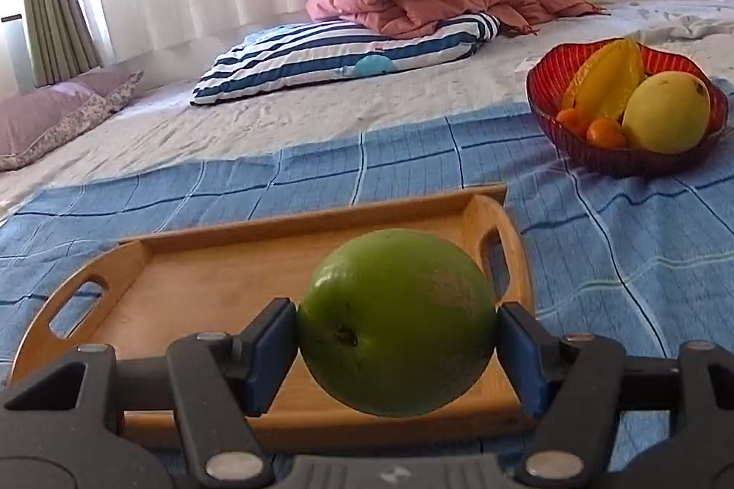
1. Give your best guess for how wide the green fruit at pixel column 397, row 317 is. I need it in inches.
1.8 inches
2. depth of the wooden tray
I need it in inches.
17.4 inches
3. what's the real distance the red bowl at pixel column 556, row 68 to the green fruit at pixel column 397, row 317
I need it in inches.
21.0 inches
